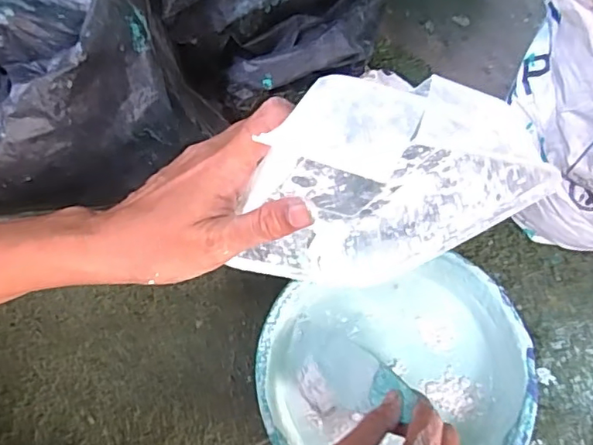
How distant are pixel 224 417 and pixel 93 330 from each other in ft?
0.447

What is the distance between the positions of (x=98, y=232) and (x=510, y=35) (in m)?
0.464

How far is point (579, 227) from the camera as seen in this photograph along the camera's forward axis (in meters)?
0.459

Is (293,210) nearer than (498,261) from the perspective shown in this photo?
Yes

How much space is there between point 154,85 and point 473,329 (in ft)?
0.990

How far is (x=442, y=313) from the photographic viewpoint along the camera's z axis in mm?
457

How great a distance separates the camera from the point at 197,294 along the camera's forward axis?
0.495 meters

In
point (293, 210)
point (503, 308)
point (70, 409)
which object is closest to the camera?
point (293, 210)

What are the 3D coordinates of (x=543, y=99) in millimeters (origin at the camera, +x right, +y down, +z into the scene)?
(183, -92, 423)

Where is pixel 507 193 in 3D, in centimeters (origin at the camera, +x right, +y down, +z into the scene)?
(10.2, -1.4, 27.6)

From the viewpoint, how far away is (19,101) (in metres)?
0.289

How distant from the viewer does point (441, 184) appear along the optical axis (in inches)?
12.38

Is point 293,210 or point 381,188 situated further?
point 381,188

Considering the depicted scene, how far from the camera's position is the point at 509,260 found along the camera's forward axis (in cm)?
49.8

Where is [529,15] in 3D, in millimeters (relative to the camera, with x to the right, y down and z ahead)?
(233, -207, 569)

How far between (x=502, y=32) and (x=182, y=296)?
1.343 ft

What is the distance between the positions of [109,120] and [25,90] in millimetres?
51

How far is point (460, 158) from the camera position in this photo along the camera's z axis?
29.9 centimetres

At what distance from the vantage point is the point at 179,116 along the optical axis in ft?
1.175

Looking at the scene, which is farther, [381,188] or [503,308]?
[503,308]

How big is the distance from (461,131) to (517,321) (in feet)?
0.788

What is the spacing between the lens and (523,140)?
9.68 inches

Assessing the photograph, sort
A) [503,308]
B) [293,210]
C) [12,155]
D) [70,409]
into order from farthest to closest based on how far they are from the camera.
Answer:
[70,409], [503,308], [12,155], [293,210]
